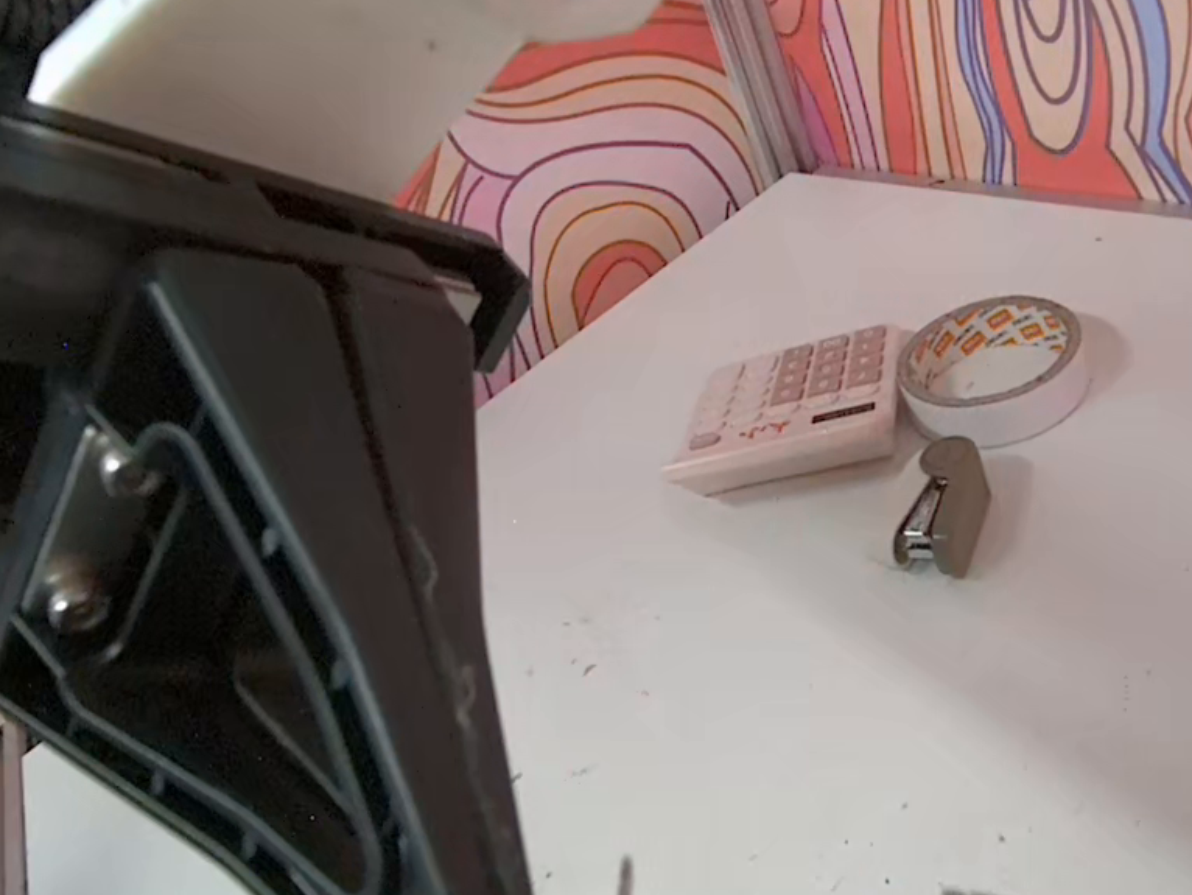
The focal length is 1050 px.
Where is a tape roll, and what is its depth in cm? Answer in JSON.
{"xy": [996, 360], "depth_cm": 52.8}
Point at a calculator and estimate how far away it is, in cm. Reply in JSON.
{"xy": [789, 411], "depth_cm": 56.3}
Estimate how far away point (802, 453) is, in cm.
53.3
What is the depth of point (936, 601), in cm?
45.1
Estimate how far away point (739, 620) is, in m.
0.493
